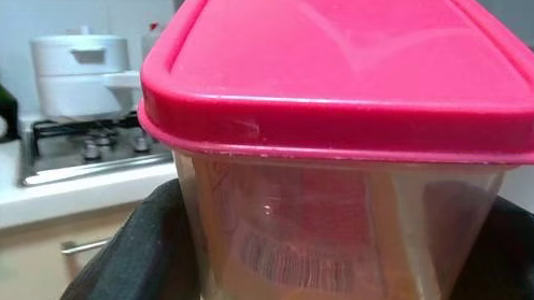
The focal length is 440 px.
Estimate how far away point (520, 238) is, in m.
0.070
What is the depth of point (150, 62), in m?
0.066
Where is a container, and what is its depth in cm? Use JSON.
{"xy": [351, 160], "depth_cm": 5.8}
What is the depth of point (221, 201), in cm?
6.9
